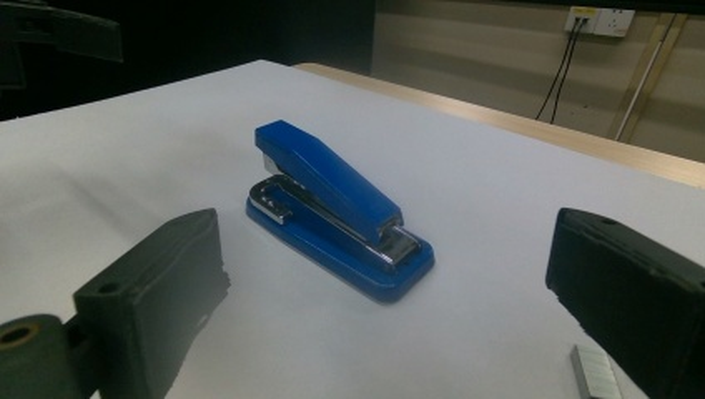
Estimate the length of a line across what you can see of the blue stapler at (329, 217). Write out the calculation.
Physical size ≈ 6.0 cm
Opposite edges: (303, 254), (360, 176)
Apparent size = √((360 − 303)² + (254 − 176)²) = 97 px
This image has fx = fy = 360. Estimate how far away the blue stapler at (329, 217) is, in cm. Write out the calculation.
Distance = focal length × physical size / apparent size = 360 × 6.0 / 97 = 22.3 cm
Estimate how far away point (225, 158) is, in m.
0.329
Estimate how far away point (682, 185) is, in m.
0.281
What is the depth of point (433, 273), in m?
0.212
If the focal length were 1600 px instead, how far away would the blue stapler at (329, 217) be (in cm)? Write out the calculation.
Distance = focal length × physical size / apparent size = 1600 × 6.0 / 97 = 99.0 cm
